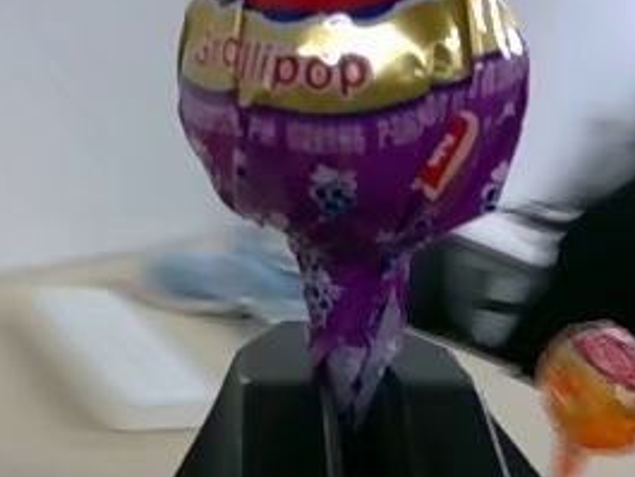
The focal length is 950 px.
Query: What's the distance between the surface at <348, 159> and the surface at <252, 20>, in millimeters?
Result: About 15 mm, straight-line.
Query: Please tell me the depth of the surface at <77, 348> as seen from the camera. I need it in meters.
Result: Roughly 0.668 m from the viewpoint.
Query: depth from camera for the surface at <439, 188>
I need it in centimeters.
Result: Close to 7.8 cm.
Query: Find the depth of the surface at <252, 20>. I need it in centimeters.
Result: The depth is 7.9 cm.
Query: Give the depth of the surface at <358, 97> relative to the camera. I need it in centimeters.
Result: Depth: 7.4 cm.
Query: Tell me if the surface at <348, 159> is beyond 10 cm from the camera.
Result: No.
